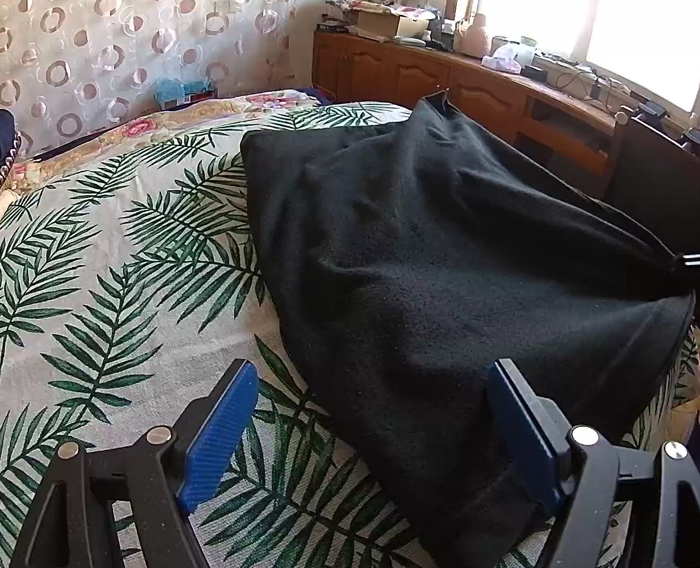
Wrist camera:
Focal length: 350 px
Prompt: farther from camera: the bed at <96, 303> than the cabinet at <437, 76>?
(a) Yes (b) No
Response: b

Prompt: What's the depth to the black fleece garment at <409, 264>?
(a) 0.090 metres (b) 0.183 metres
Response: b

Prompt: how far is it the bed at <96, 303> to the cabinet at <437, 76>
(a) 1.078 metres (b) 1.528 metres (c) 0.761 metres (d) 2.166 metres
Response: b

Prompt: What's the camera's distance to the spot at pixel <563, 76>?
(a) 1.122 metres (b) 0.191 metres (c) 0.345 metres (d) 0.622 metres
Response: a

Prompt: Is it the case that the spot at pixel <298, 118> lies farther from the camera than the spot at pixel <524, 283>?
(a) Yes (b) No
Response: a

Prompt: Determine whether the spot at pixel <429, 234> or the spot at pixel <451, 83> is closer to the camera.
(a) the spot at pixel <429, 234> (b) the spot at pixel <451, 83>
Response: a

Prompt: Is the spot at pixel <461, 109> nearer the camera than the spot at pixel <557, 165> is?
(a) Yes (b) No
Response: b

